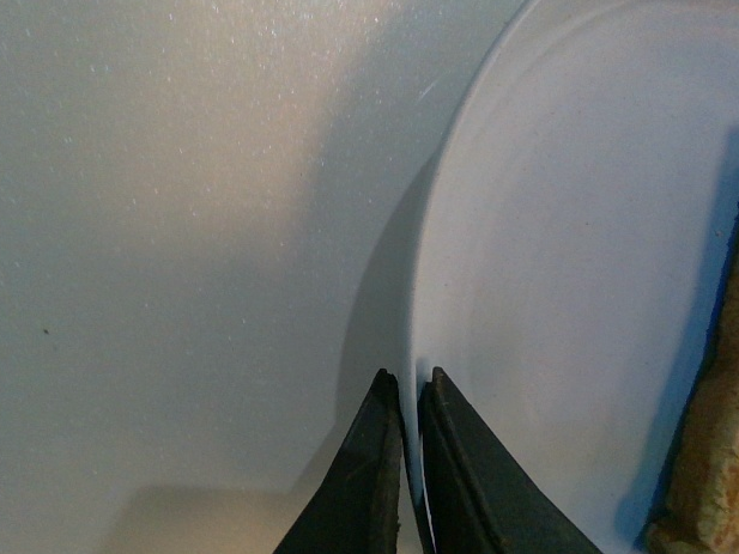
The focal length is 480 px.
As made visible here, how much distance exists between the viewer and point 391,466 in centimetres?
7.2

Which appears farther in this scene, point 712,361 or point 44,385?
point 712,361

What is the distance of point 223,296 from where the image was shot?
0.101 m

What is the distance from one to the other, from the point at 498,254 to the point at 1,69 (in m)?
0.106

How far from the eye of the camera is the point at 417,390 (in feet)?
0.296

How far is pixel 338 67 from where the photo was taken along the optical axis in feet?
0.338

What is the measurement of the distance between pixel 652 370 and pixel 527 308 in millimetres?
41

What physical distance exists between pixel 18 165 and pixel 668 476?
0.168 meters

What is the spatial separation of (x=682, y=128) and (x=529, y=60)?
48 mm

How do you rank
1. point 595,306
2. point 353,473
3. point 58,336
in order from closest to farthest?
point 353,473, point 58,336, point 595,306

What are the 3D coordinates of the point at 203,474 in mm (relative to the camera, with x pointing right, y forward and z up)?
(-37, 104, -43)

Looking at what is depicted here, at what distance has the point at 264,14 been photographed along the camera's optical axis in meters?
0.099

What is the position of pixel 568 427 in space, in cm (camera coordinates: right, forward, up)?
(4.8, 11.5, -3.7)

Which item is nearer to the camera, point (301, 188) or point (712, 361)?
point (301, 188)

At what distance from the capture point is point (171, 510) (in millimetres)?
102

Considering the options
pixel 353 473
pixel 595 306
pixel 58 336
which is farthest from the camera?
pixel 595 306

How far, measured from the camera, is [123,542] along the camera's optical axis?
0.329 feet

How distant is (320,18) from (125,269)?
67 mm

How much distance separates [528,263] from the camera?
0.361 ft

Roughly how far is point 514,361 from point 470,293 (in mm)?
20

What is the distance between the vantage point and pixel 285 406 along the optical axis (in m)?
0.106

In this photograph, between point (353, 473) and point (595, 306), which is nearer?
point (353, 473)

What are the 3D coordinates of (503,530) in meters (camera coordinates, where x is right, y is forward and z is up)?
(0.017, 0.060, -0.033)
